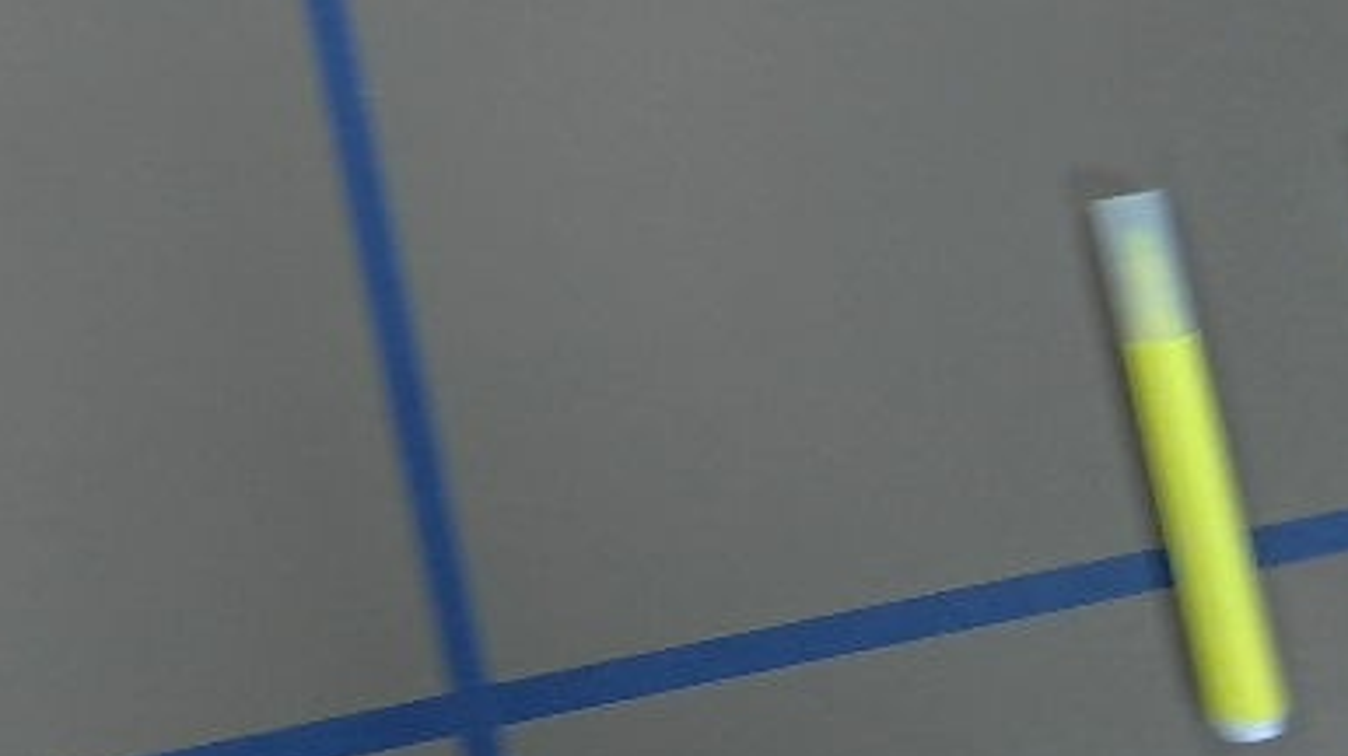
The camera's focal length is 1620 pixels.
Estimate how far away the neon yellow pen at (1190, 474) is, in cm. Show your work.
Physical size ≈ 13.3 cm
Endpoints: (1124, 197), (1254, 738)
Apparent size = √((1254 - 1124)² + (738 - 197)²) = 556 px
Depth = focal length · physical size / apparent size = 1620 · 13.3 / 556 = 38.8 cm
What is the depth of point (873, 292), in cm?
39.0
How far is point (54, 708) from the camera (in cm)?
37.6
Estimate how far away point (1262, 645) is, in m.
0.39
